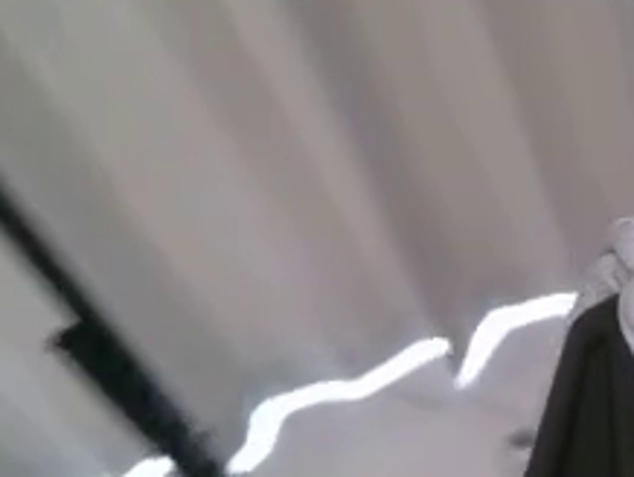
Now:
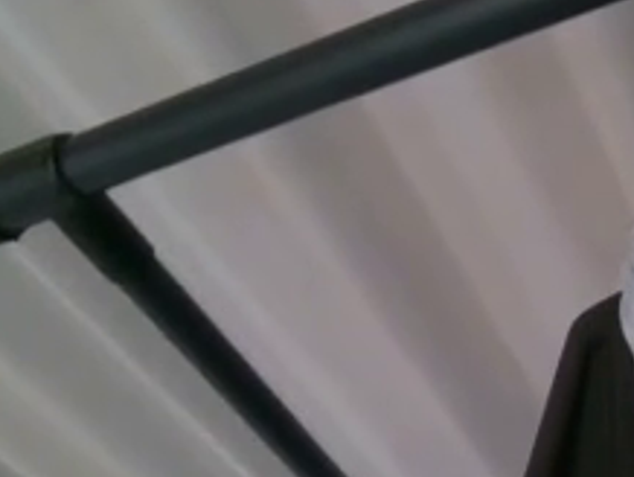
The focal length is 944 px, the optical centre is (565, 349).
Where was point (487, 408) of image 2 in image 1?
[158, 329]
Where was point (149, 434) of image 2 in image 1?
out of view
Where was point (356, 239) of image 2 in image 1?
out of view
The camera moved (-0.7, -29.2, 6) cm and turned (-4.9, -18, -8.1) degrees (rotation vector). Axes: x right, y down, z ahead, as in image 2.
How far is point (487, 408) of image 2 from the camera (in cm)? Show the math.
In image 1: (158, 329)
Lens distortion: small
With the camera's turn undone = (158, 329) rotated by (4.9, 18, 8.1) degrees = (486, 219)
Disparity in y = 219 - 408 = -189 px
Pixels from centre = 219 - 349 = -130 px
Depth = (focal length · move down - pixels from centre · move ahead) / disparity = (944 · (-29.2) - (-130) · 6) / (-189) = (-27564.8 - (-780)) / (-189) = -26784.8 / (-189) = 141.7 cm
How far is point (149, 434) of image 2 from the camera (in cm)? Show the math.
In image 1: out of view, so can't triangulate
Depth ≈ 146.7 cm
